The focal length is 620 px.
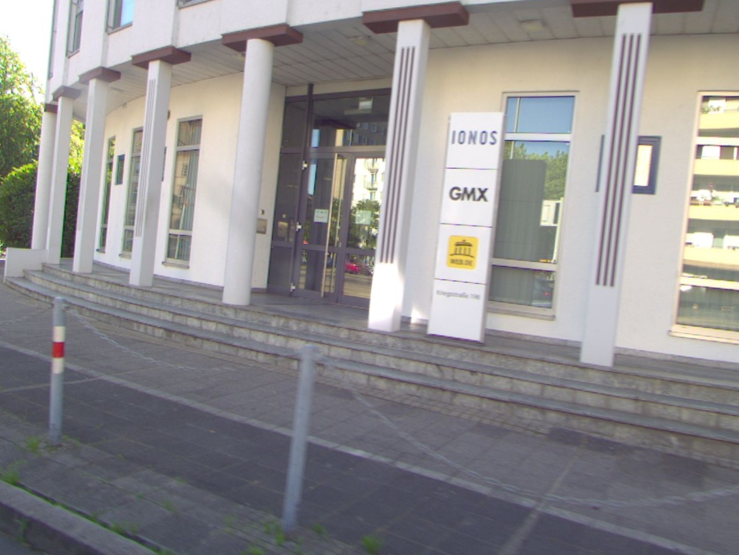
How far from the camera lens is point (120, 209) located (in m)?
14.1

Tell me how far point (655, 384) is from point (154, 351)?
18.3ft

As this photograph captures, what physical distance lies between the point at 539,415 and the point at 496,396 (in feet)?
1.63

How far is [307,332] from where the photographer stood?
771 centimetres

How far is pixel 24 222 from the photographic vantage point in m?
17.7

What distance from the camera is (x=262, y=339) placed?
7.63 m

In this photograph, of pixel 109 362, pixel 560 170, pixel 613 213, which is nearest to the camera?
pixel 613 213

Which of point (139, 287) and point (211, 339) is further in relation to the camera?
point (139, 287)

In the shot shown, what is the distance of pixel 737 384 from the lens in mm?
6047

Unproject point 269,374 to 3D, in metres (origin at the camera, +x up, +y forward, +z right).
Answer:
(-1.01, 6.76, -1.09)

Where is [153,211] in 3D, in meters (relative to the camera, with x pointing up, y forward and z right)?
(1.01, 10.03, -3.47)

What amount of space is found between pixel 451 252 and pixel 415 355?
1.18m

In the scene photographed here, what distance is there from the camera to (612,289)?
6.22m

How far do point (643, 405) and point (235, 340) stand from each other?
4677 mm

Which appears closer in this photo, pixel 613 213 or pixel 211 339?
pixel 613 213

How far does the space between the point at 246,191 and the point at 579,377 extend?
190 inches

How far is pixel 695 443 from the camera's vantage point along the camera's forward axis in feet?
17.2

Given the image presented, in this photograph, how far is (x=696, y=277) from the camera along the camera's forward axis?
7.30 m

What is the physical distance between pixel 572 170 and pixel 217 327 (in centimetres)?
488

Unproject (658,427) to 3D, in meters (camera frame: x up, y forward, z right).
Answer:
(-1.23, 5.30, 2.46)

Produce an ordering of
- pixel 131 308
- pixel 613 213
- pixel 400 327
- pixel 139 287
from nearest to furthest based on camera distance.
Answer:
pixel 613 213 → pixel 400 327 → pixel 131 308 → pixel 139 287

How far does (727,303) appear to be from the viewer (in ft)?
23.5

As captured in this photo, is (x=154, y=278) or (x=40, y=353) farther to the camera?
(x=154, y=278)
